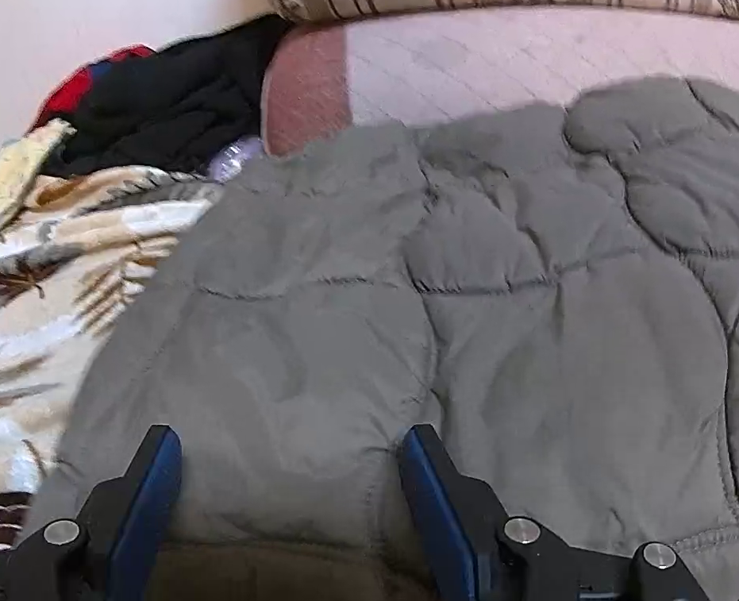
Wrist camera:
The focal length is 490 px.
(1) For this photo, is the grey quilted jacket near (534, 295) or the pink cushion near (534, 56) closer to the camera?
Solution: the grey quilted jacket
(2) For this photo, is pixel (488, 70) or pixel (107, 590) closer to the camera?
Solution: pixel (107, 590)
(3) For this photo, is pixel (257, 298) or pixel (164, 220) closer to the camera?
Solution: pixel (257, 298)
(4) For this photo, is pixel (331, 315) or pixel (21, 345) closer to the camera?
Solution: pixel (331, 315)
